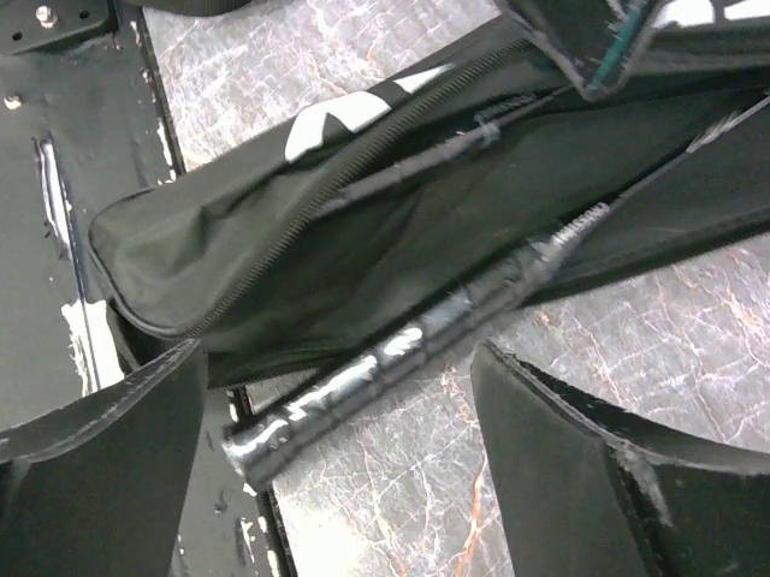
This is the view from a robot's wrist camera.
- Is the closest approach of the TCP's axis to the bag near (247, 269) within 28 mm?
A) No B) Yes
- A
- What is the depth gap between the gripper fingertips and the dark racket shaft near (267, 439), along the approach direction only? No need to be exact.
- 8 mm
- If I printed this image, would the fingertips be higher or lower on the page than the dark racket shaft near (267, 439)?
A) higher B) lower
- A
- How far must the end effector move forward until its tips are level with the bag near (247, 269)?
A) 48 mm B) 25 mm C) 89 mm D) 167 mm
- A
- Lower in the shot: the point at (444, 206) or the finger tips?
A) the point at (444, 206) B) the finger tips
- B
